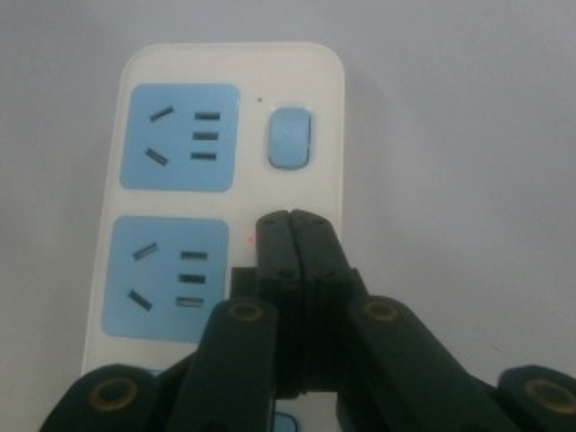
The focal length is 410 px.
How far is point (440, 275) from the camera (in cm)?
13.5
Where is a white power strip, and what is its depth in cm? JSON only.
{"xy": [228, 154], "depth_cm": 12.0}
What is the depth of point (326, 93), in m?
0.120
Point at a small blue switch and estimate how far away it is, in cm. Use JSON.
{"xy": [288, 141], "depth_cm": 11.7}
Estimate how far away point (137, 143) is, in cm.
12.4
